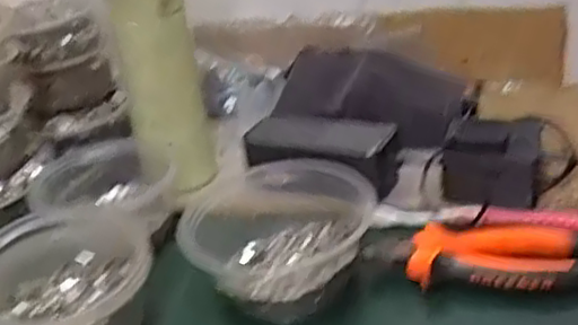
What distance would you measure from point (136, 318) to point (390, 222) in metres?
0.210

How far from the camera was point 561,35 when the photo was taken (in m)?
0.716

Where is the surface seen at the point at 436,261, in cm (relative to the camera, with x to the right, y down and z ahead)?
(10.2, 6.8, 52.2)

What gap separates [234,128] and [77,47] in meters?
0.176

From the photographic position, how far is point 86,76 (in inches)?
27.63

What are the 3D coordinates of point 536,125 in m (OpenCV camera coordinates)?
(0.211, -0.031, 0.639)

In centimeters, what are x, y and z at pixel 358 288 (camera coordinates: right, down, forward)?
(4.9, 8.9, 53.8)

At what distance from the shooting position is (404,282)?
536mm

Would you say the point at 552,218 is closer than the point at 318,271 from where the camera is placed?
No

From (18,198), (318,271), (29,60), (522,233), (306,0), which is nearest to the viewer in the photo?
(318,271)

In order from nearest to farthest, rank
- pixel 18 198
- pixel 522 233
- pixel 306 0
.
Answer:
pixel 522 233, pixel 18 198, pixel 306 0

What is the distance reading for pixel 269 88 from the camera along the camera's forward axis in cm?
81.6

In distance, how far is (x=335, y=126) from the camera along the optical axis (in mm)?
643

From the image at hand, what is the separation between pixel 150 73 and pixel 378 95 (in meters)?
0.208

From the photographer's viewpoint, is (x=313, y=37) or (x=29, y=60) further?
(x=313, y=37)

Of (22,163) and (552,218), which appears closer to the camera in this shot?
(552,218)

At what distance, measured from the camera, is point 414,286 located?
534mm

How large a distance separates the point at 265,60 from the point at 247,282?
36.5 centimetres

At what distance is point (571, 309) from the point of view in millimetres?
491

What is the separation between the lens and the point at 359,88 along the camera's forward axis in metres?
0.710

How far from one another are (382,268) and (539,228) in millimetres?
120

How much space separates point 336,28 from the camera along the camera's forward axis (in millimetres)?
790

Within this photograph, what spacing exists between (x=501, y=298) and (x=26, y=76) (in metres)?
0.449
